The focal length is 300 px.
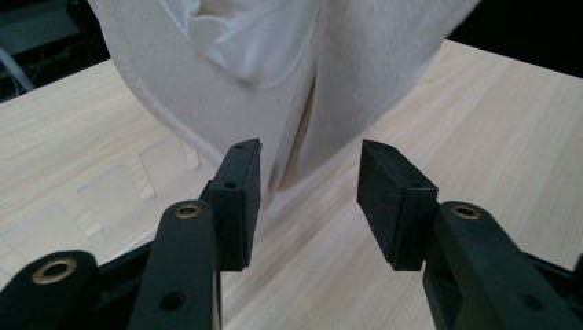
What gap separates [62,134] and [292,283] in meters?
0.28

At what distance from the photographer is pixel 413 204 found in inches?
3.10

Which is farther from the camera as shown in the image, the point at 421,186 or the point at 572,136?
the point at 572,136

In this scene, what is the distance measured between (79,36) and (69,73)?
0.621ft

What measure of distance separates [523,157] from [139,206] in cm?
32.0

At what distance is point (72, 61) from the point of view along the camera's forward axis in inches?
57.91

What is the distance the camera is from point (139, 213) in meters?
0.21

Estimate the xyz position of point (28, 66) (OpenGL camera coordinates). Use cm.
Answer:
(-120.9, 45.3, -136.0)

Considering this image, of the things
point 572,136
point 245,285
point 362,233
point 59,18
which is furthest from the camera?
point 59,18

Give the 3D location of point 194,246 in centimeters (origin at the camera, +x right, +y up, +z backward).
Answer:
(-2.0, -1.7, -6.1)

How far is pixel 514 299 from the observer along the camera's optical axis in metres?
0.05

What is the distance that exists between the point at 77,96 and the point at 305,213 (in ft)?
1.02

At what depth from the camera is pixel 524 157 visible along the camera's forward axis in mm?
264

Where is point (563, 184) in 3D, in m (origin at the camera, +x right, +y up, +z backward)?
(0.223, -0.016, -0.244)

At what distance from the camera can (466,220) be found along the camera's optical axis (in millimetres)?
71

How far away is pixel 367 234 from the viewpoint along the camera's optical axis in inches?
8.65

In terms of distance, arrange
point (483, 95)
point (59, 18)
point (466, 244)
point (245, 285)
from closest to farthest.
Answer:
point (466, 244) → point (245, 285) → point (483, 95) → point (59, 18)

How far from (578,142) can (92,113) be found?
488mm

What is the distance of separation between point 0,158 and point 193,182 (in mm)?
209

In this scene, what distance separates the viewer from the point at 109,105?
0.34m

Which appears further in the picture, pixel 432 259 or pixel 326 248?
pixel 326 248

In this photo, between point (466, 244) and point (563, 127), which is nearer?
point (466, 244)

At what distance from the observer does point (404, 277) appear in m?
0.20
